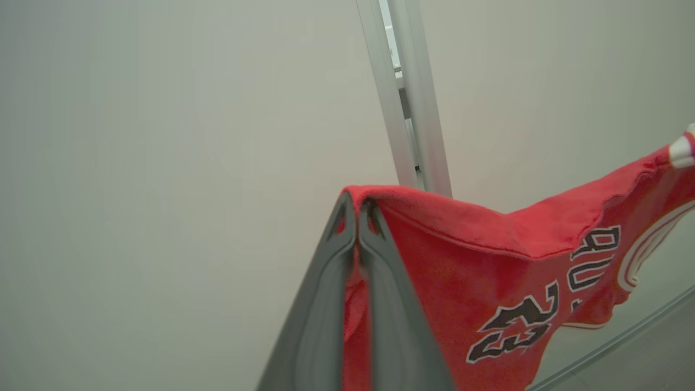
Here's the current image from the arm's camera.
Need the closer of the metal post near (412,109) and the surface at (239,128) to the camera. the surface at (239,128)
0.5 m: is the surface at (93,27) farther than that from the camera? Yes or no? no
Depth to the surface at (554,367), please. 0.510 m
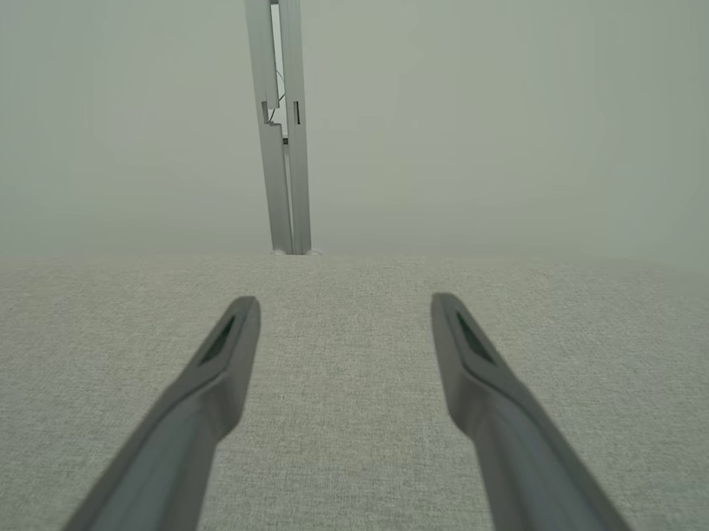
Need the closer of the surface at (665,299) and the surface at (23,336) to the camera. the surface at (23,336)
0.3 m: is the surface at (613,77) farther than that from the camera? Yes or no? yes
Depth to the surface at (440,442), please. 0.248 m
